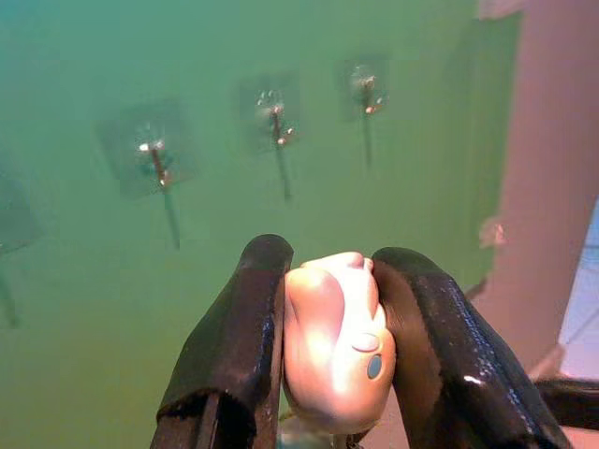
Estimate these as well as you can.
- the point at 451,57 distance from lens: 0.36 m
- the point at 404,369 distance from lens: 0.07 m
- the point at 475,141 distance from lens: 0.42 m
